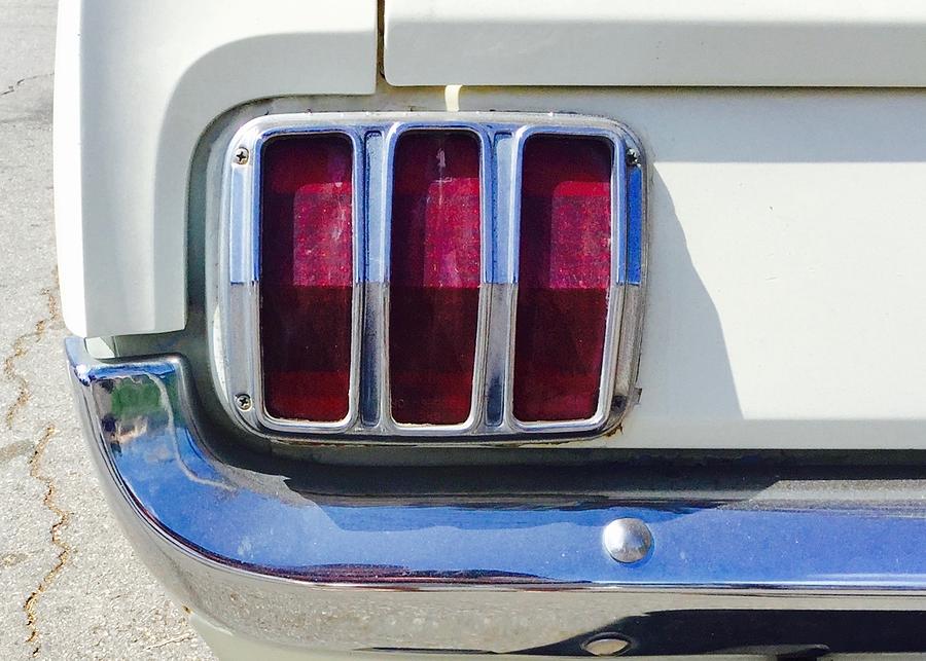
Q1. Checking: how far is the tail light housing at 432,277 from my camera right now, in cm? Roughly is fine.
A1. 74 cm

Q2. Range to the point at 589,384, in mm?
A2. 759 mm

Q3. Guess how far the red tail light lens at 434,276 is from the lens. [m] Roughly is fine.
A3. 0.74 m

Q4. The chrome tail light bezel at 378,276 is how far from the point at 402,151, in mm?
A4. 62 mm

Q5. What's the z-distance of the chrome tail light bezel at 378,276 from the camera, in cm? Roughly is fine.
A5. 73 cm

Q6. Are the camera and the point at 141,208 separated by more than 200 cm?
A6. no

